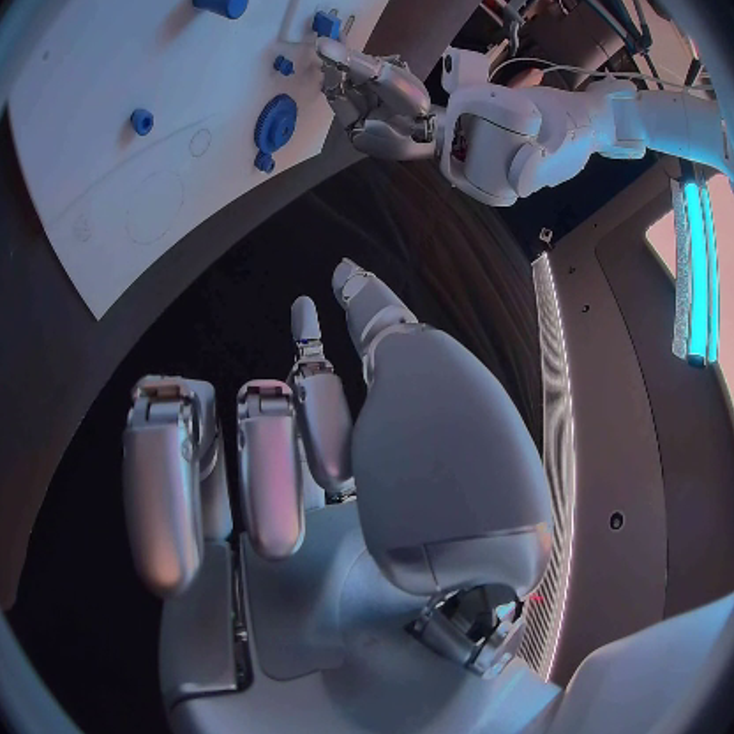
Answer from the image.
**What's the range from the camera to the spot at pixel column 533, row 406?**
roughly 131.8 centimeters

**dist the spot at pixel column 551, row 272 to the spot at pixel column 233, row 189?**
roughly 283.1 centimeters

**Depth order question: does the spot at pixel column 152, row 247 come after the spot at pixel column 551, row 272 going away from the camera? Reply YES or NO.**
NO

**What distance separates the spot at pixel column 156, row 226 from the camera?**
roughly 15.8 centimeters

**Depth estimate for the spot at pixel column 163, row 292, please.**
roughly 23.2 centimeters

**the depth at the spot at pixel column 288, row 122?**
roughly 21.0 centimeters

